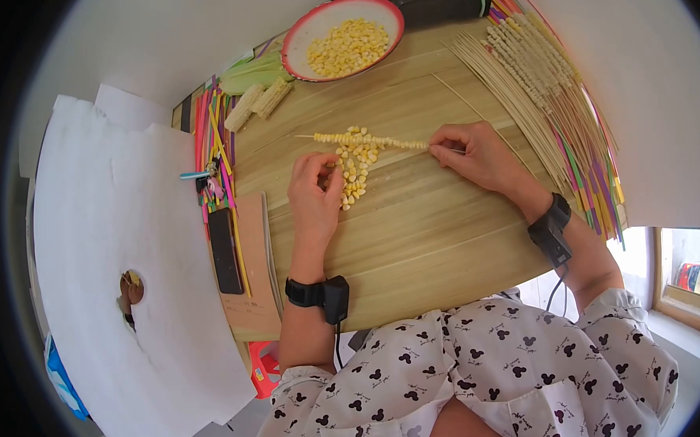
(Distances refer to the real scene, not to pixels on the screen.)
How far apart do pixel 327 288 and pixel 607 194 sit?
1.532 ft

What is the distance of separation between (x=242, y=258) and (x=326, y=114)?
0.936 feet

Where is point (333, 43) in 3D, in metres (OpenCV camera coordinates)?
(-0.039, -0.307, 0.347)

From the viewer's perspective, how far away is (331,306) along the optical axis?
1.034 ft

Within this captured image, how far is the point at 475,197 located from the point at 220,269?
0.464m

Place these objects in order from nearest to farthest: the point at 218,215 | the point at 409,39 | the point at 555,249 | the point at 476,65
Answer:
the point at 555,249 < the point at 476,65 < the point at 409,39 < the point at 218,215

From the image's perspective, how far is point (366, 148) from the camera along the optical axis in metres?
0.349

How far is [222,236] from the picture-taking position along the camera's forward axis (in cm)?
41.6

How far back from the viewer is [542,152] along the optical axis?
0.269 meters

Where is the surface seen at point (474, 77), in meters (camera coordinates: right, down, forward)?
(0.191, -0.225, 0.300)

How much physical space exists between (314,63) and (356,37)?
8.7 centimetres

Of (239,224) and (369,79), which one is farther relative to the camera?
(239,224)

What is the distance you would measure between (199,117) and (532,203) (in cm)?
63.8

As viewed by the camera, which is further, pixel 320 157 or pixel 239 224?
pixel 239 224

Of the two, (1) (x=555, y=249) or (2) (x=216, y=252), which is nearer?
(1) (x=555, y=249)

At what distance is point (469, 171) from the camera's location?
0.262 m

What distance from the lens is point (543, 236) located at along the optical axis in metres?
0.203

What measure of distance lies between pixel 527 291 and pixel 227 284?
3.724 feet

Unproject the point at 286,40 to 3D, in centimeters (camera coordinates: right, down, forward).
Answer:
(-12.6, -31.6, 33.9)

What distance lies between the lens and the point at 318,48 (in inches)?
14.24

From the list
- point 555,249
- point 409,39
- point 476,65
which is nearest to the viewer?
point 555,249

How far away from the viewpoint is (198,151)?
0.430 m

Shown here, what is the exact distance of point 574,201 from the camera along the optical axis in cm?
25.3
